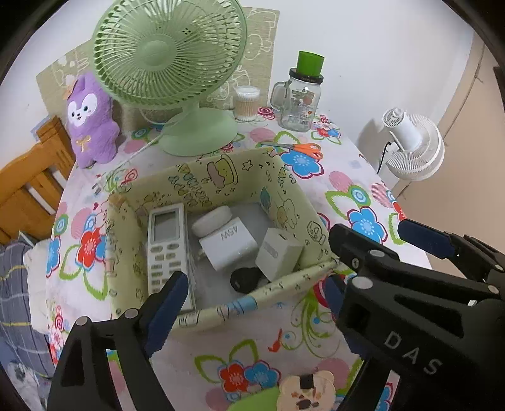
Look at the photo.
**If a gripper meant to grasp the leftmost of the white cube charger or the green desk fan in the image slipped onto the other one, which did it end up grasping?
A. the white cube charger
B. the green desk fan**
A

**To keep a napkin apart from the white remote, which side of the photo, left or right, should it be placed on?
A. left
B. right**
B

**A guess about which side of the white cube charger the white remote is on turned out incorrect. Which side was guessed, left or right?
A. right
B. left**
A

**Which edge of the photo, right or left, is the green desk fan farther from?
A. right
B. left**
A

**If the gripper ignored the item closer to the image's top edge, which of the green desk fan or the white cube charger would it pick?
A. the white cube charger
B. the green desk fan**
A

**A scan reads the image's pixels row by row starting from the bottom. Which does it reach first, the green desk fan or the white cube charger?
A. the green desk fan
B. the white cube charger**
B

